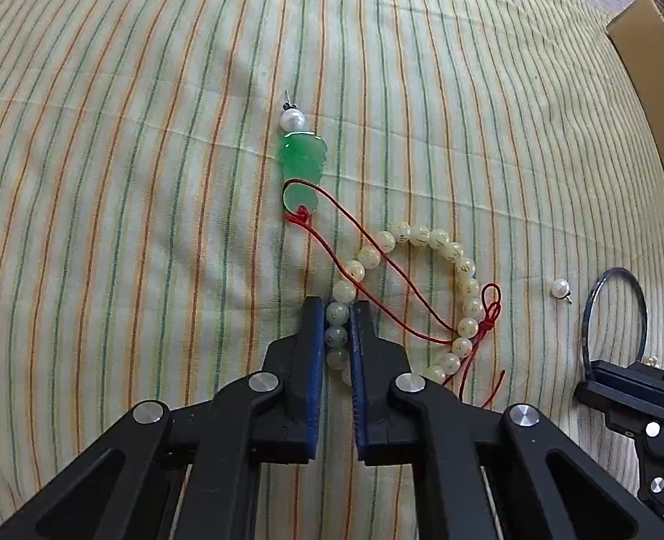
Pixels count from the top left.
depth to the spot at pixel (x=112, y=182) (centimetres): 10.6
the spot at pixel (x=325, y=260) ↔ the spot at pixel (x=451, y=141) distance (centimetres): 7.5
the spot at pixel (x=112, y=182)–the spot at pixel (x=129, y=1) distance (centimetres): 9.0
